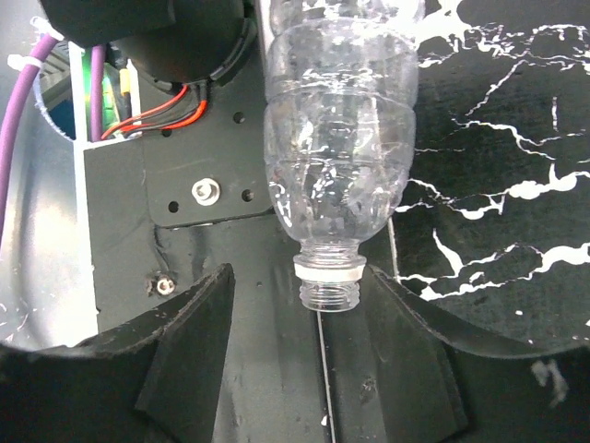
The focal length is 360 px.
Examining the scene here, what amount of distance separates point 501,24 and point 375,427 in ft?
0.693

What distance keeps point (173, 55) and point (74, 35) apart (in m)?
0.045

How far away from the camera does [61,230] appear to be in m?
0.207

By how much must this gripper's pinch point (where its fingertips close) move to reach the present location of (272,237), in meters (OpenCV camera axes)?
(-0.012, -0.013, 0.036)

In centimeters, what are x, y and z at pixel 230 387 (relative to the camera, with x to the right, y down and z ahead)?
(-3.5, 8.3, 18.4)

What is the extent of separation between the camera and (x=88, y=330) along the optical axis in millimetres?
199

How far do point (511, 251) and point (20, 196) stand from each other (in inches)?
10.66

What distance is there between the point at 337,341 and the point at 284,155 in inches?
4.14

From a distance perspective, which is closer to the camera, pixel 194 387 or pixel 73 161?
pixel 194 387

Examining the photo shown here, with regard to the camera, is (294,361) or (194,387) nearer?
(194,387)

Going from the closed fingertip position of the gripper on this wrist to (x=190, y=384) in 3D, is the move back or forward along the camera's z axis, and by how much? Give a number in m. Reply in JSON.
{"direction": "back", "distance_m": 0.058}

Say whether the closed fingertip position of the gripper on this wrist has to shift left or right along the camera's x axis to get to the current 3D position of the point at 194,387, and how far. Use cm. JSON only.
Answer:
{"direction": "left", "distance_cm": 2.6}

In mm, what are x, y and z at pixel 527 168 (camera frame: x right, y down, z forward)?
(107, -27, 168)

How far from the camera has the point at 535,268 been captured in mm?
165

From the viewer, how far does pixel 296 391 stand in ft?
0.592

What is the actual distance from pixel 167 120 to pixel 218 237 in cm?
6.7

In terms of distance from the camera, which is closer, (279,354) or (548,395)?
(548,395)

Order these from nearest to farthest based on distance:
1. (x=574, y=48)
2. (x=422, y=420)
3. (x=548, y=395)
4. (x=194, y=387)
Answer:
(x=548, y=395), (x=422, y=420), (x=194, y=387), (x=574, y=48)

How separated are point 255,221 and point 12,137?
15.6cm

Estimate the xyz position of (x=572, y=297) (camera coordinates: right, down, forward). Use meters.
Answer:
(0.124, 0.033, 0.162)

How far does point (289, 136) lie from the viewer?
137mm

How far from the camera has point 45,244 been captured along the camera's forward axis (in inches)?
8.18

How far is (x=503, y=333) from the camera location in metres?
0.166

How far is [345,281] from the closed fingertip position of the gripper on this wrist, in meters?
0.021

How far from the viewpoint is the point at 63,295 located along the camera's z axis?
0.204 meters

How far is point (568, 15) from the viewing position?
0.168 m

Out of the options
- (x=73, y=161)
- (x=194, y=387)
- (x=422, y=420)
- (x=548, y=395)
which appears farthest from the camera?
(x=73, y=161)
